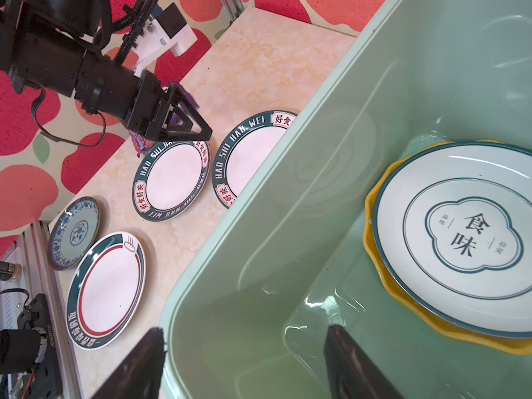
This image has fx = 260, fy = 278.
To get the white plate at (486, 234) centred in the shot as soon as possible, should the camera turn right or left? right
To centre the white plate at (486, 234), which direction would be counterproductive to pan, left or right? left
